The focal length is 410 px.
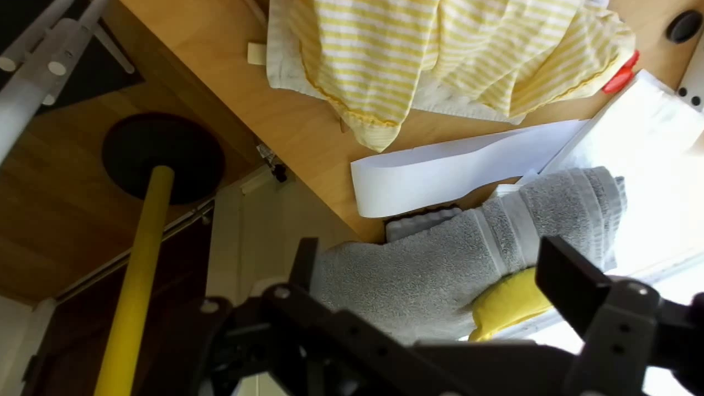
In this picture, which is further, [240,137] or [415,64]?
[240,137]

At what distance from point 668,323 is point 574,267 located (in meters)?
0.03

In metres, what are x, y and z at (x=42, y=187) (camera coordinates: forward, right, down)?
(1.312, -0.993, -0.035)

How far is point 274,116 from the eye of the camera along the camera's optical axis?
0.41 metres

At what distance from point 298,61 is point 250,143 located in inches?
39.91

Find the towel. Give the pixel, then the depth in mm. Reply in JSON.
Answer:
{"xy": [380, 53], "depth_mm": 280}

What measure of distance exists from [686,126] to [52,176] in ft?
5.15

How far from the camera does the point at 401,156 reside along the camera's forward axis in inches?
18.52

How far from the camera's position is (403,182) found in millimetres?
470

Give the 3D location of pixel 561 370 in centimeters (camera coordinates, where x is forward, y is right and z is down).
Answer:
(8.6, 4.5, 3.7)

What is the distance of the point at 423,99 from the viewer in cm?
41.9

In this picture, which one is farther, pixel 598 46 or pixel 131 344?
pixel 131 344

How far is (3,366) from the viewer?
4.793 feet

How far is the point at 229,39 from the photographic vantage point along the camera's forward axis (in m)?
0.34

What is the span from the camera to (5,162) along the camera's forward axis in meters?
1.23

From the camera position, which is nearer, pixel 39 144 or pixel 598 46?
pixel 598 46

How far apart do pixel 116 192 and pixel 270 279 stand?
696 mm

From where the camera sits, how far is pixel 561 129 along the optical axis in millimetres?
491
